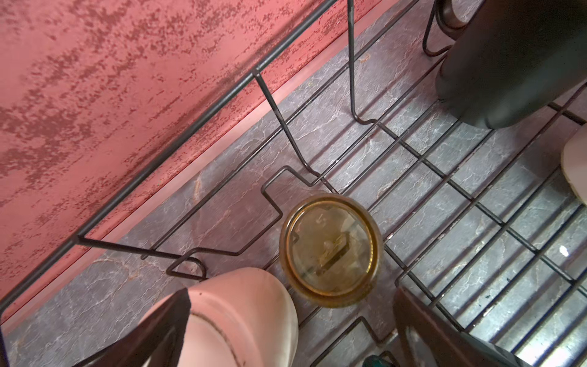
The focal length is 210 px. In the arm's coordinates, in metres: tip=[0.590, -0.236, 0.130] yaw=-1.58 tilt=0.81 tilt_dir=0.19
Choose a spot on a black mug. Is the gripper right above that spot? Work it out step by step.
Black mug: at (516, 60)
Going straight down, the gripper lands at: (292, 298)
Gap right in the picture ≈ 0.140 m
Gap up in the picture ≈ 0.125 m
Picture right, in the arm's axes = (cos(yaw), sin(yaw)) = (cos(-1.58), sin(-1.58)) = (-0.009, -1.000)
Picture up, in the arm's axes = (-sin(yaw), cos(yaw)) = (1.000, -0.009)
Move = gap right × picture right + gap up × picture up = 0.140 × (-0.009, -1.000) + 0.125 × (1.000, -0.009) = (0.124, -0.141) m
New position = tip + move = (0.590, -0.236) + (0.124, -0.141) = (0.714, -0.377) m
Length of the move = √(0.124² + (-0.141)²) = 0.188 m
Lined up (within 0.02 m)? 0.188 ≥ 0.02, so no
